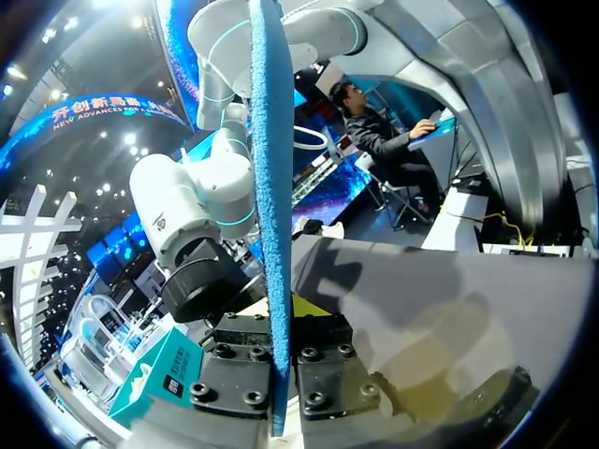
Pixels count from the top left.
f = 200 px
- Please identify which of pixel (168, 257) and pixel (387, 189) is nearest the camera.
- Closer: pixel (168, 257)
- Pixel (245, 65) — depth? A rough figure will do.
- 0.20 m.
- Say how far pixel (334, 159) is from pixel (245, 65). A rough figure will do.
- It's about 2.47 m.
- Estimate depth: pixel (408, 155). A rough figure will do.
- It's roughly 1.09 m from the lens.
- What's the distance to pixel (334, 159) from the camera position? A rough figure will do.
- Its depth is about 2.50 m.
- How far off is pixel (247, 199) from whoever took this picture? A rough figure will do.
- It's about 0.31 m away.
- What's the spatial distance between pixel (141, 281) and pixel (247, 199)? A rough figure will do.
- Roughly 6.37 m.
